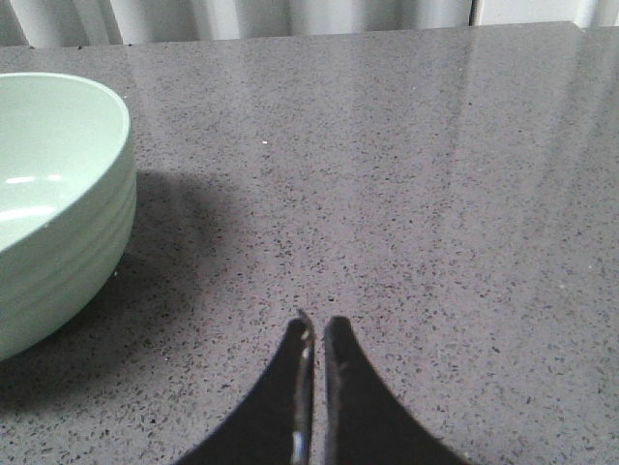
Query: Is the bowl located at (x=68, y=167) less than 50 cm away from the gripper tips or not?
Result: Yes.
